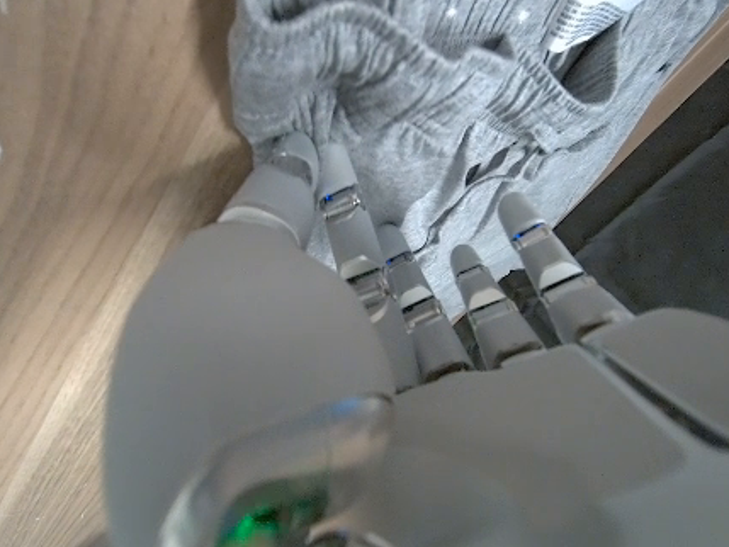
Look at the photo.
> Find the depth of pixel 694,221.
55.5 cm
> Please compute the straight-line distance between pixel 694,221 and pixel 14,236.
72.2 cm
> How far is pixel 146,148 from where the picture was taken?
11.3 cm
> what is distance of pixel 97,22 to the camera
8.6 cm
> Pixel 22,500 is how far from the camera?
20.5 cm
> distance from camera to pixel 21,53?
8.1 cm
